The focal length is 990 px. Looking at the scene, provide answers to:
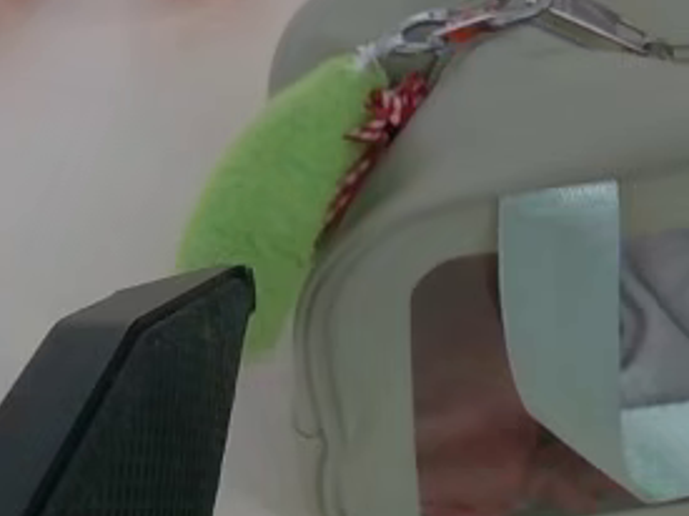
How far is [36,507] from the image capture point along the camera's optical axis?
0.065m

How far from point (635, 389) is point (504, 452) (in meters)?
0.038

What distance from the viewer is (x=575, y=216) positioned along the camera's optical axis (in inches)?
7.52

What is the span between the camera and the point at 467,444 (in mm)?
254

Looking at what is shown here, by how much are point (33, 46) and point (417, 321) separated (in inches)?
10.74

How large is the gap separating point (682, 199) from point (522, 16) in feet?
0.161

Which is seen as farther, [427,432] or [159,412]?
[427,432]

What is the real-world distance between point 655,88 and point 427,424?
101 millimetres

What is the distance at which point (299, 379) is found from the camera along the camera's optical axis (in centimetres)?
22.2

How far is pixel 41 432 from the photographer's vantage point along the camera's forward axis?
7.1cm

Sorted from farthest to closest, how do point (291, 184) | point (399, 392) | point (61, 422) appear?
point (399, 392) > point (291, 184) > point (61, 422)

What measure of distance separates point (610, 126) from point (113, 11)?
0.306 metres

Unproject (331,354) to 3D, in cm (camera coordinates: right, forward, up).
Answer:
(-0.2, 21.5, -2.0)

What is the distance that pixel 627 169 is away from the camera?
0.186 meters

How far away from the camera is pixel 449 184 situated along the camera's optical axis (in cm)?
18.7

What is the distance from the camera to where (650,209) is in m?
0.194

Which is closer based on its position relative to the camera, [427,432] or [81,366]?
[81,366]

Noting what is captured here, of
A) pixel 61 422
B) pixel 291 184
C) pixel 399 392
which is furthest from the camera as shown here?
pixel 399 392

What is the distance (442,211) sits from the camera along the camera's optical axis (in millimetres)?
189

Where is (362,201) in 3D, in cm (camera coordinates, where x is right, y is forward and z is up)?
(0.4, 19.1, 1.1)

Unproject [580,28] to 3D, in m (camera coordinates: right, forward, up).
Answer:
(0.048, 0.199, 0.047)

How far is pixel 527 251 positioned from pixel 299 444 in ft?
0.260

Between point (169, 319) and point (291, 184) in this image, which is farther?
point (291, 184)
